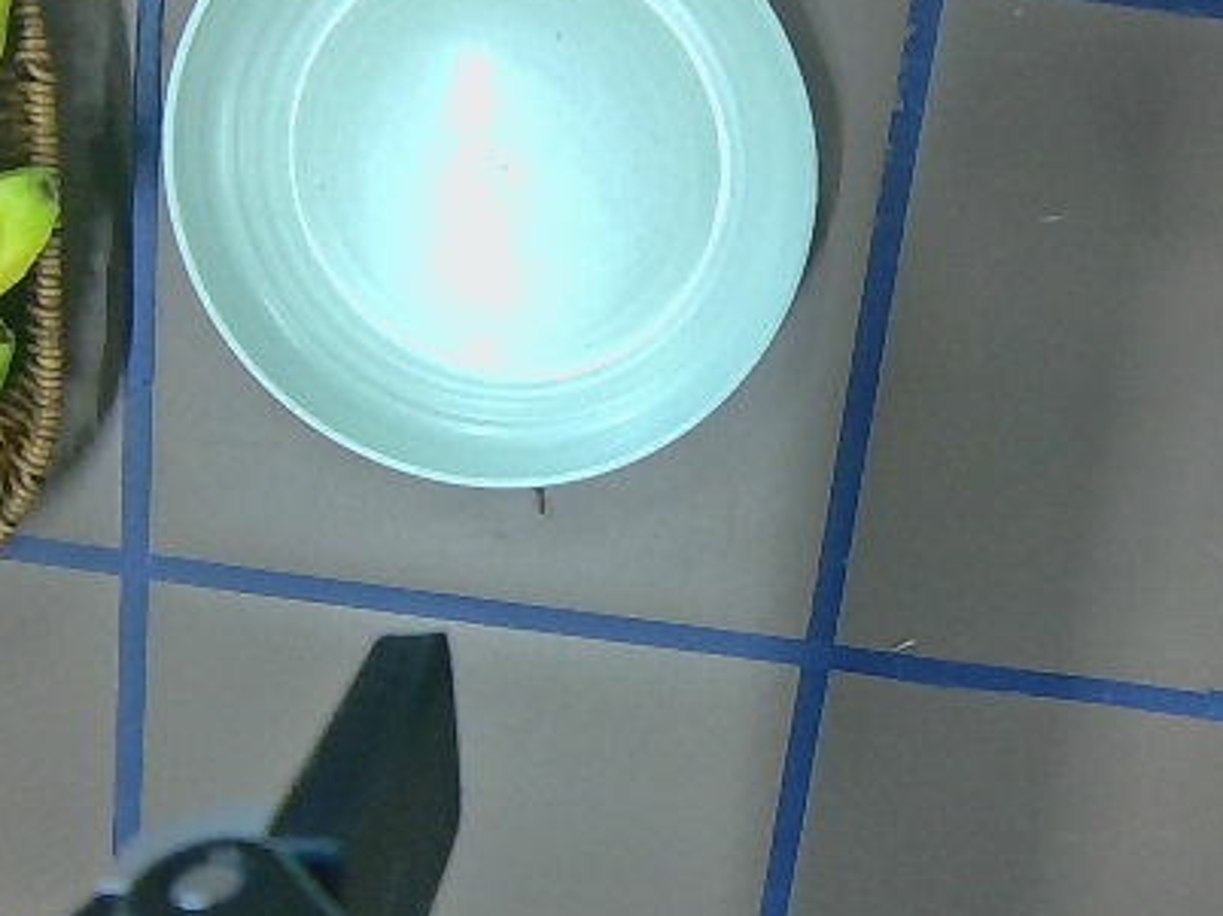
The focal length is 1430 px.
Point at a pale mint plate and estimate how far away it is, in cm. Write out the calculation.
Location: (491, 165)
Edge pixels: (165, 161), (813, 161)
Span in the image = 813 - 165 = 648 px
Physical span ≈ 19.4 cm
Depth = focal length × physical span / span in the image = 1430 × 19.4 / 648 = 42.8 cm
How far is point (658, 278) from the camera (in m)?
0.45
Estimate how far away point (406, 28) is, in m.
0.43
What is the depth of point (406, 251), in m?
0.45
